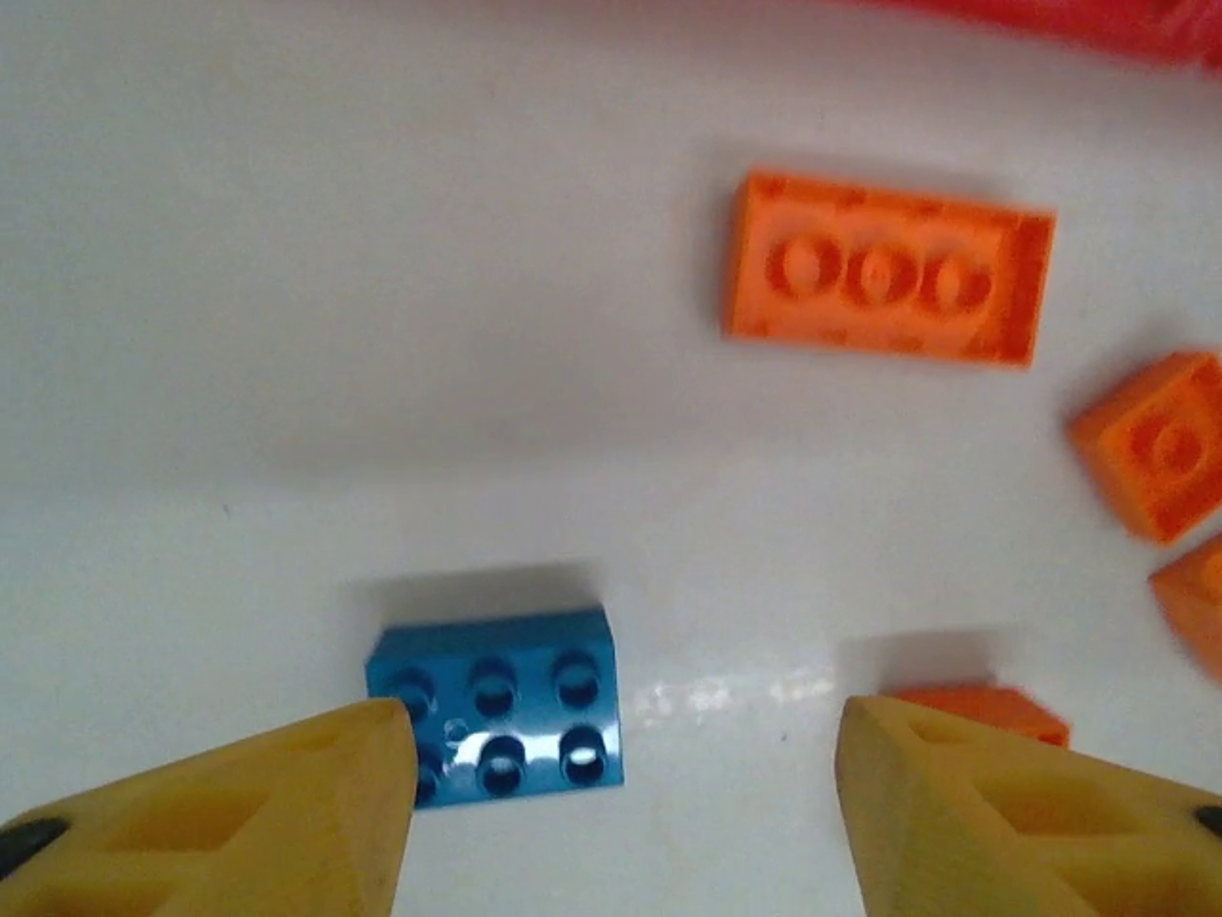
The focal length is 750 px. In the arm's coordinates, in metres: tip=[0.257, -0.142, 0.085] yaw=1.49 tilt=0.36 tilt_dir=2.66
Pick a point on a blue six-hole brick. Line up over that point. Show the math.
Blue six-hole brick: at (501, 702)
Going straight down, the gripper lands at: (576, 581)
Offset right in the picture ≈ -0.018 m
Offset up in the picture ≈ -0.017 m
Picture right, in the arm's axes = (cos(yaw), sin(yaw)) = (cos(1.49), sin(1.49)) = (0.081, 0.997)
Picture up, in the arm's axes = (-sin(yaw), cos(yaw)) = (-0.997, 0.081)
Move = offset right × picture right + offset up × picture up = -0.018 × (0.081, 0.997) + (-0.017) × (-0.997, 0.081) = (0.015, -0.019) m
New position = tip + move = (0.257, -0.142) + (0.015, -0.019) = (0.272, -0.161) m
Length of the move = √(0.015² + (-0.019)²) = 0.024 m
Lined up to begin with (within 0.02 m)? 0.024 ≥ 0.02, so no
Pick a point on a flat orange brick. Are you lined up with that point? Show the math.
Flat orange brick: at (888, 268)
Going straight down, the gripper lands at: (576, 581)
Offset right in the picture ≈ 0.064 m
Offset up in the picture ≈ 0.065 m
Picture right, in the arm's axes = (cos(yaw), sin(yaw)) = (cos(1.49), sin(1.49)) = (0.081, 0.997)
Picture up, in the arm's axes = (-sin(yaw), cos(yaw)) = (-0.997, 0.081)
Move = offset right × picture right + offset up × picture up = 0.064 × (0.081, 0.997) + 0.065 × (-0.997, 0.081) = (-0.060, 0.069) m
New position = tip + move = (0.257, -0.142) + (-0.060, 0.069) = (0.197, -0.073) m
Length of the move = √((-0.060)² + 0.069²) = 0.091 m
Lined up (within 0.02 m)? 0.091 ≥ 0.02, so no
